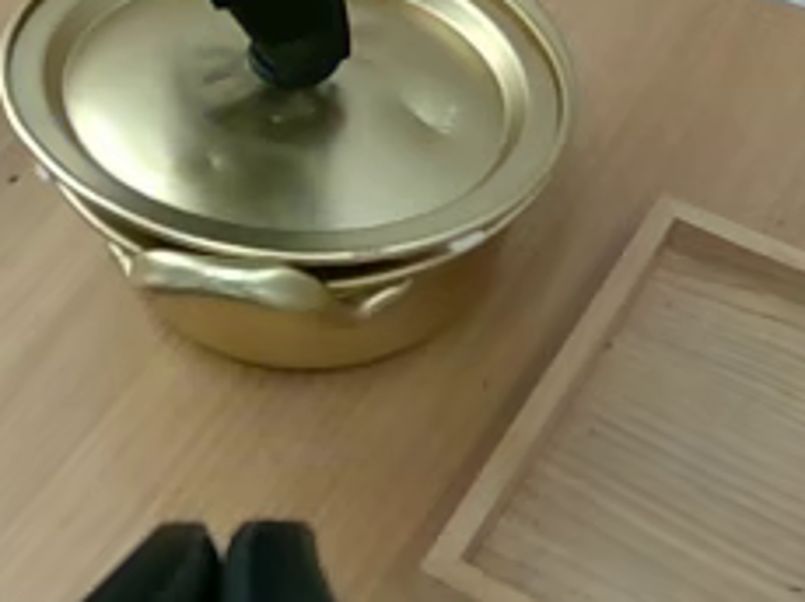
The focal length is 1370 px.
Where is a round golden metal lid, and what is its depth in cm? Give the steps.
Position in the image: (134, 96)
Opposite edges: (11, 119), (569, 83)
Span in the image = sqrt((569 - 11)^2 + (119 - 83)^2) = 559 px
Real span ≈ 16.7 cm
Distance from the camera = focal length * real span / span in the image = 1370 * 16.7 / 559 = 40.9 cm
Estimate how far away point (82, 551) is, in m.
0.39
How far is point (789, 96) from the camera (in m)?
0.52
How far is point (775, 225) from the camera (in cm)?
47.6
